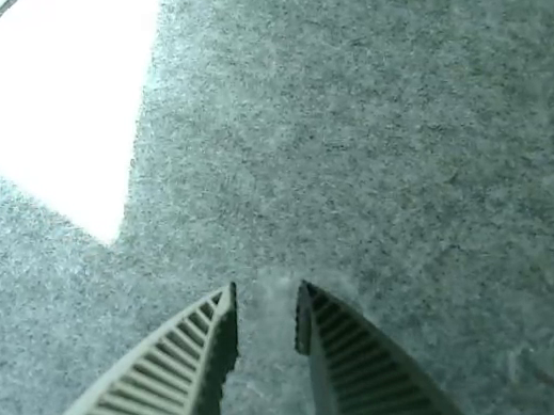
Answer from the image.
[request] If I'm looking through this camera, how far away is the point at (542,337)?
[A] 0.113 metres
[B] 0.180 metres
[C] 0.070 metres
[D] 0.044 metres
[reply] B
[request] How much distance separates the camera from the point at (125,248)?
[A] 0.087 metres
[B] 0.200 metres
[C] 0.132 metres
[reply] B
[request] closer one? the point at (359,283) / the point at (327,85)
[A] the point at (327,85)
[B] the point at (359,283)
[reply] B
